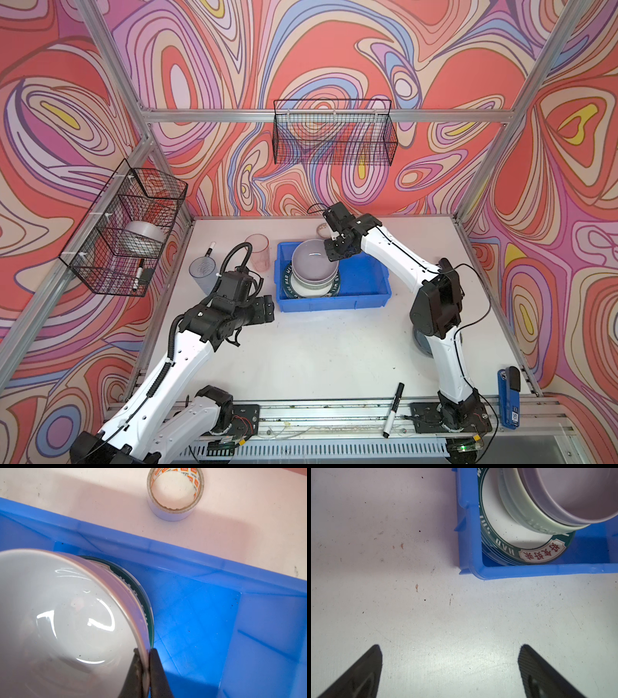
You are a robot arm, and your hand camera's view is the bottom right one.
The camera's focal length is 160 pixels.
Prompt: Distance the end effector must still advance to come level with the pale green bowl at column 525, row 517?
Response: roughly 13.3 cm

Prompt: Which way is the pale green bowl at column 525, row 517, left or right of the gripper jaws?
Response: right

